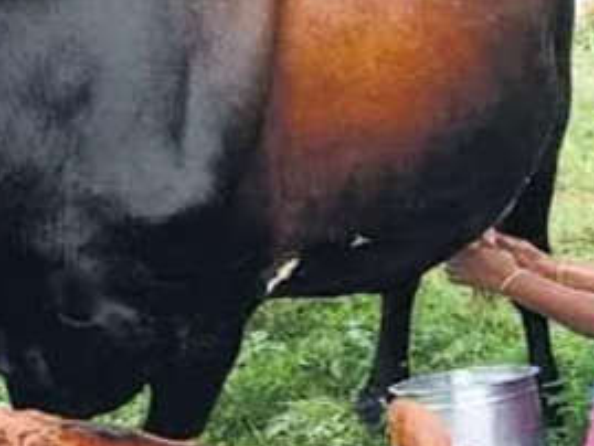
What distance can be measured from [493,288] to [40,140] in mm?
1294

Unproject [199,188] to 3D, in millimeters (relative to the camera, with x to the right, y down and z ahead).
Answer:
(-196, -69, 3577)

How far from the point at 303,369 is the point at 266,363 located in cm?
14

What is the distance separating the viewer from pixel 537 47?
4638mm

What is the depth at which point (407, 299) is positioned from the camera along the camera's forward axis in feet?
17.0

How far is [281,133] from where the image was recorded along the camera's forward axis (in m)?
3.86

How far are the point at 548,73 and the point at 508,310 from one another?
157cm

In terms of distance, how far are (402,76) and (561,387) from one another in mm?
1391

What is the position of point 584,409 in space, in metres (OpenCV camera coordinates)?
(0.80, 0.52, 4.96)

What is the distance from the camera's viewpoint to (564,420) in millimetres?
4978

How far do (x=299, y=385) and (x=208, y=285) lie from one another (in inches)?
66.5

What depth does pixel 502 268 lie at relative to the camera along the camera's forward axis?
434cm

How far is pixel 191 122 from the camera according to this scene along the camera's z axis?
11.9ft

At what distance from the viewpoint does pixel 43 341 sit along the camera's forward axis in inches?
146

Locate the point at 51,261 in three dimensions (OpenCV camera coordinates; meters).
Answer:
(-0.50, 0.08, 3.61)

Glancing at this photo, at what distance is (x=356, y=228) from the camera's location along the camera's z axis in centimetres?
411

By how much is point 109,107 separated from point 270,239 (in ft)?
1.69

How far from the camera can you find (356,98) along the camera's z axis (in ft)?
13.2
